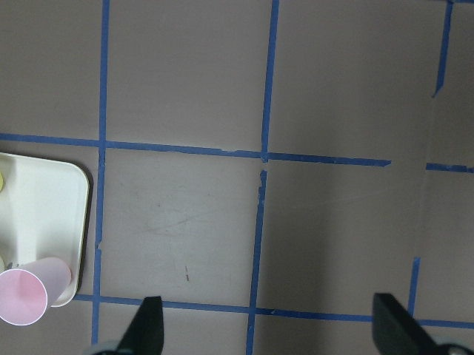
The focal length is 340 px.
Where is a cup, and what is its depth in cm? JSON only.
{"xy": [32, 286], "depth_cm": 48.4}
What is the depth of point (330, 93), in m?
0.498
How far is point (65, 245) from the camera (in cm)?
52.1
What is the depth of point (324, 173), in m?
0.509
